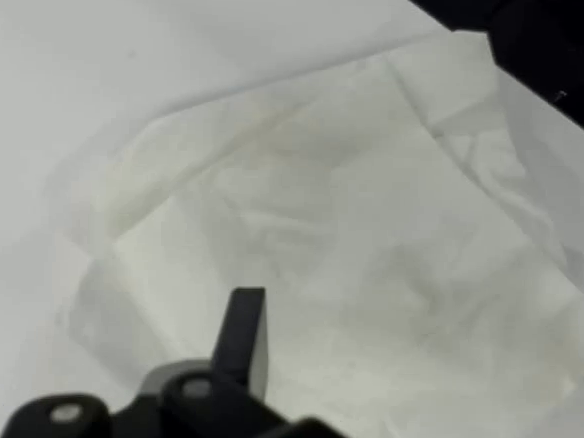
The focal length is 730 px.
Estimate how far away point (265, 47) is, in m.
0.217
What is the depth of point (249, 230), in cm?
21.1
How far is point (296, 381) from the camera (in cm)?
20.8
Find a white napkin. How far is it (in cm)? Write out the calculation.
Pixel: (317, 189)
Edges: (101, 358), (549, 231)
Size in pixels = √((549 − 101)² + (358 − 231)²) = 466 px
Physical size ≈ 13.5 cm
Depth = focal length × physical size / size in pixels = 730 × 13.5 / 466 = 21.1 cm
